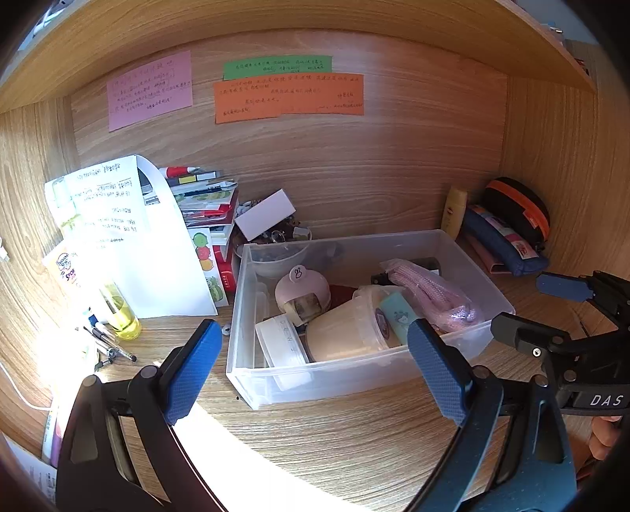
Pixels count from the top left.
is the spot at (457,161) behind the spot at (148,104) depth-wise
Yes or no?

yes

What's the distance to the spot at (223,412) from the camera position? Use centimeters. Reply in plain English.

The spot at (223,412) is at a depth of 17.9 centimetres.

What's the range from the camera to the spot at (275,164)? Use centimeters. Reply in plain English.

The depth of the spot at (275,164) is 32.5 centimetres.

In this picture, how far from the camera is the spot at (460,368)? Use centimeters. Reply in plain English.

The distance from the camera to the spot at (460,368) comes out to 6.7 centimetres.

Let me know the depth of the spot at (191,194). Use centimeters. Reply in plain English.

The spot at (191,194) is at a depth of 24.3 centimetres.

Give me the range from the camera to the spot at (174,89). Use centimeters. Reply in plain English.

The picture puts the spot at (174,89) at a depth of 22.8 centimetres.

